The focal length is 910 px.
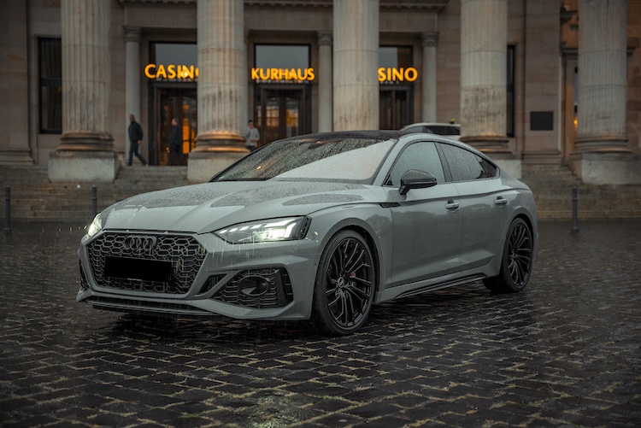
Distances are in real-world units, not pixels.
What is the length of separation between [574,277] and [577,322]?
3331mm

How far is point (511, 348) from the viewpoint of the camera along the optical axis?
6.16m

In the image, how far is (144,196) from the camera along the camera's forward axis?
6.93 m

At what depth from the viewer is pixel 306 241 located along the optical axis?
20.2ft

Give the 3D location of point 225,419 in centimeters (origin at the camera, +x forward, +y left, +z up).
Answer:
(430, 45, -97)

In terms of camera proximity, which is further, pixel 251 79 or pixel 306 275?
pixel 251 79

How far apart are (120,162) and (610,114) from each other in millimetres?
15425

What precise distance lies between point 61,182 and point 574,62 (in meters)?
21.6

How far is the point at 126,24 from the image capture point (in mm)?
34062

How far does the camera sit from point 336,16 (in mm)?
26609

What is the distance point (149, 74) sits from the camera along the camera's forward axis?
34938 millimetres

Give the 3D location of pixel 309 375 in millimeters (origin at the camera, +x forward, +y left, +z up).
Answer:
(5250, 62, -930)

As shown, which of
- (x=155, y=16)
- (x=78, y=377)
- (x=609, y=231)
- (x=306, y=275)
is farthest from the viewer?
(x=155, y=16)

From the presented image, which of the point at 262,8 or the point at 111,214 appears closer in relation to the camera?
the point at 111,214

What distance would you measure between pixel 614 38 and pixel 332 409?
89.0 feet

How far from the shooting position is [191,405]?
456 cm

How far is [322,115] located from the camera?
3534 cm

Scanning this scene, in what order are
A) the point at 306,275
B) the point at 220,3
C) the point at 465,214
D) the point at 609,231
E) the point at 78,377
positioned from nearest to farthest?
the point at 78,377 → the point at 306,275 → the point at 465,214 → the point at 609,231 → the point at 220,3

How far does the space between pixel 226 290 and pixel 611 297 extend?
434 cm

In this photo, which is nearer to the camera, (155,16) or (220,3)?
(220,3)

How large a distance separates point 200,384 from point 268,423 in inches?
35.5

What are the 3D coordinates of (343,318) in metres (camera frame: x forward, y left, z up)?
(6.52, -0.16, -0.75)

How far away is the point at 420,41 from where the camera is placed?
36250 millimetres
